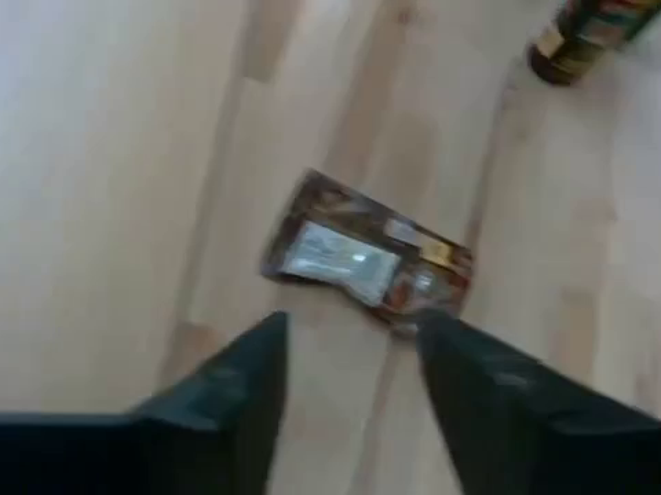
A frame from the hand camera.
Which has the larger depth value, pixel [14, 290] or pixel [298, 70]?
Answer: pixel [298, 70]
What's the camera's distance to the packet located at [368, 261] (cm)?
Answer: about 29.4 cm
What depth would a depth sensor at the camera report for pixel [210, 142] (cm)?
Answer: about 30.7 cm
How far apart are pixel [42, 114] and the packet located at [368, 261] in real space, point to point (cm)?
Answer: about 24.5 cm
Now determine: pixel [218, 373] or pixel [112, 180], which is farther from the camera?
Answer: pixel [112, 180]
Distance of pixel [42, 114] from the lens (cm)?
Answer: about 29.6 cm
